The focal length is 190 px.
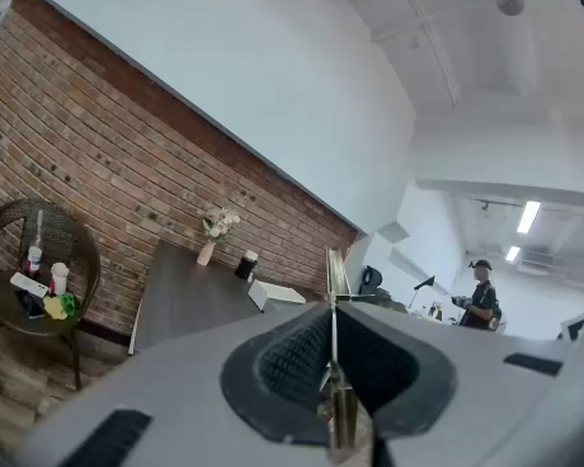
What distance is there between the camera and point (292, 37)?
0.858 metres

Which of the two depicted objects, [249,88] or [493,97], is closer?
[249,88]

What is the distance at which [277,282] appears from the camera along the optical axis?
4.555 ft

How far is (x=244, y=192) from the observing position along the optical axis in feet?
3.817

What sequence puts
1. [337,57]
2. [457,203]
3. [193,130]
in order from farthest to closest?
[457,203] > [337,57] > [193,130]

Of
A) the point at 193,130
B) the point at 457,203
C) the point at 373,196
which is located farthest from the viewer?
the point at 457,203

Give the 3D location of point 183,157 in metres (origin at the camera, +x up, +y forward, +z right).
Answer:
(0.384, 0.941, -0.597)

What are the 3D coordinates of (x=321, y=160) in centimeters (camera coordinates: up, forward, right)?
(49.3, 121.7, 19.3)

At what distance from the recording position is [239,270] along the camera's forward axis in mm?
1111

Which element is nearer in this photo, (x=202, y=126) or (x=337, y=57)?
(x=202, y=126)

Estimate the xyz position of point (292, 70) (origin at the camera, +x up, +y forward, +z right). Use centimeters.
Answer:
(99.5, 93.5, -3.6)

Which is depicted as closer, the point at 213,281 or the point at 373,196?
the point at 213,281

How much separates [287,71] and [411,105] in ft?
5.565

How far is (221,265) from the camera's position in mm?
1138

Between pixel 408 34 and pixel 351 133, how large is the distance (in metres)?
1.170

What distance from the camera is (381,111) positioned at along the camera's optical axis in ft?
4.609

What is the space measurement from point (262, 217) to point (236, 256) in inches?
11.79

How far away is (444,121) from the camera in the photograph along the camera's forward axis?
4.739 ft

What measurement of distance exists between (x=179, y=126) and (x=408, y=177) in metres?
1.863

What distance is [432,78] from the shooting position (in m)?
1.202

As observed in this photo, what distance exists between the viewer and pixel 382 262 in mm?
1809

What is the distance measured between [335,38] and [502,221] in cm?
432.2

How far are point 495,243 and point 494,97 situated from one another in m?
4.159
